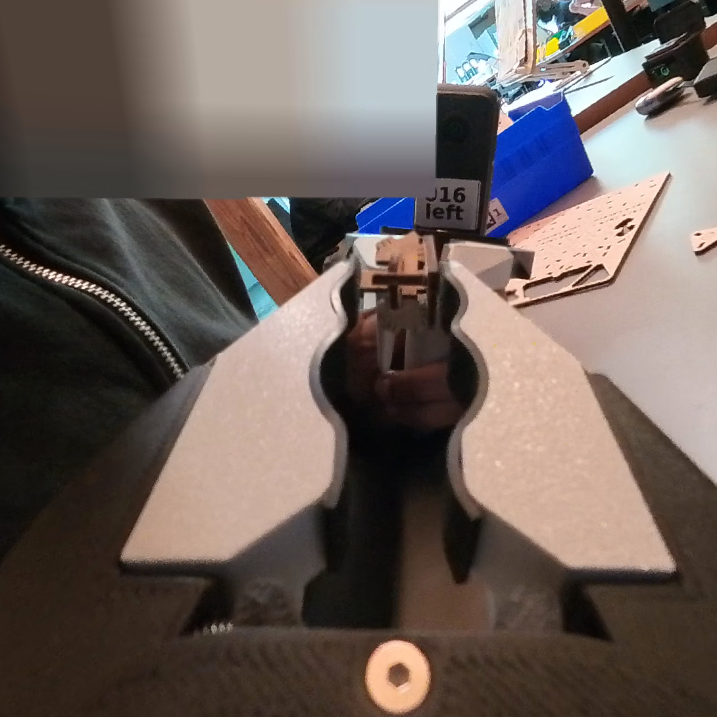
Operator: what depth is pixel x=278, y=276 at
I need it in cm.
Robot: 210.3 cm
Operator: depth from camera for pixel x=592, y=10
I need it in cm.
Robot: 391.4 cm
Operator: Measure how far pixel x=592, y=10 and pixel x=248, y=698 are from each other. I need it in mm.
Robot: 5182 mm
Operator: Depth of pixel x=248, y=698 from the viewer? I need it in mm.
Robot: 53 mm
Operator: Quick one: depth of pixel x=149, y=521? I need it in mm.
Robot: 73 mm
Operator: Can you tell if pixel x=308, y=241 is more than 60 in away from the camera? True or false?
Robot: true
